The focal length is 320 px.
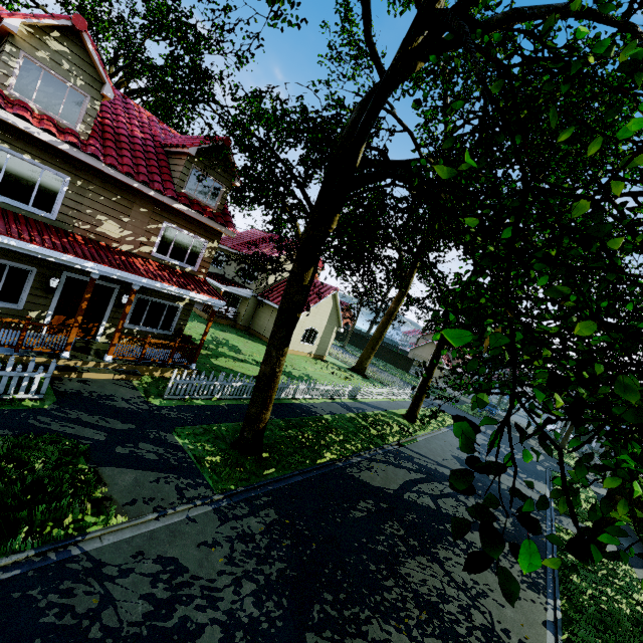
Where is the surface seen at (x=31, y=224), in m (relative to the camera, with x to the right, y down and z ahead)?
(-8.25, -2.76, 9.16)

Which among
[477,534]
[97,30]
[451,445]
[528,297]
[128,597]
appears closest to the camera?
[128,597]

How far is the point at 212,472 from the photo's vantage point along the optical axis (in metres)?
8.35

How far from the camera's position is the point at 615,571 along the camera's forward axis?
12.4m

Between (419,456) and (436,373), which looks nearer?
(419,456)

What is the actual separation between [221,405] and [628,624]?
45.9 feet

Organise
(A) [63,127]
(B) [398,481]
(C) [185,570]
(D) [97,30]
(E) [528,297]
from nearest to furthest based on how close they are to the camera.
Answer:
(C) [185,570] → (E) [528,297] → (A) [63,127] → (B) [398,481] → (D) [97,30]

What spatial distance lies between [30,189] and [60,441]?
737cm

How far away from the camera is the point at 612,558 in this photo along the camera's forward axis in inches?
115

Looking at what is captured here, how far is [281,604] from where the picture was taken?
570cm

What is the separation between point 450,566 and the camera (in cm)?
869

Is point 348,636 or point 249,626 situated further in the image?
point 348,636

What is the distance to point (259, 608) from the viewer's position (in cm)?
547

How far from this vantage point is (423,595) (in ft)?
23.9

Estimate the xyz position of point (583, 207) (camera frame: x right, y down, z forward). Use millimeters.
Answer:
(2089, -910, 2566)

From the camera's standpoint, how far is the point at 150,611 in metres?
4.76

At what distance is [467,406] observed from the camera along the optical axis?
42250 millimetres

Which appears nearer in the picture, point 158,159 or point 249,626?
point 249,626

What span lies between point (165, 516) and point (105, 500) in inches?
45.5

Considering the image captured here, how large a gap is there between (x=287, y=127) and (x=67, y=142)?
23.2 ft

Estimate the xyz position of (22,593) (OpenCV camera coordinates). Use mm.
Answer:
(-4053, 3685, 4359)

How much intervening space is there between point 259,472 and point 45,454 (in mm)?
4930

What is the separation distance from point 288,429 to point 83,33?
540 inches
